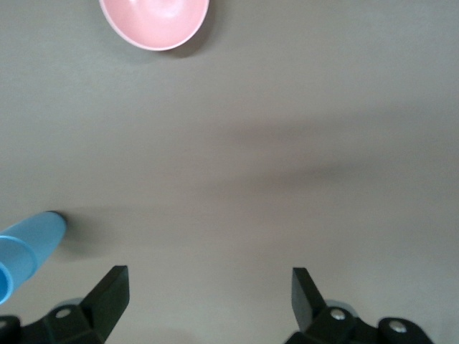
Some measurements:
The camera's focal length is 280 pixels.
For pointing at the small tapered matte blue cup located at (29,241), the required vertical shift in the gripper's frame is down.
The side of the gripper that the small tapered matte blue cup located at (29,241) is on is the left.
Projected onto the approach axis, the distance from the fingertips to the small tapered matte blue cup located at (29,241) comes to 22.7 centimeters.
